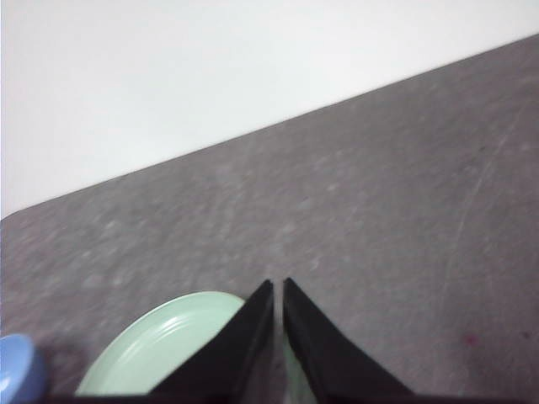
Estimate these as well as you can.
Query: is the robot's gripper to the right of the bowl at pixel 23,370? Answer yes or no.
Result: Yes
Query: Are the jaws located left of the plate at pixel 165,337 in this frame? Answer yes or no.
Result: No
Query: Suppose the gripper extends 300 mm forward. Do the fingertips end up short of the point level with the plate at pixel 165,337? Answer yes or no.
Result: No
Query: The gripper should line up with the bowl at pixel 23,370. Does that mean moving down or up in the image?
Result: down
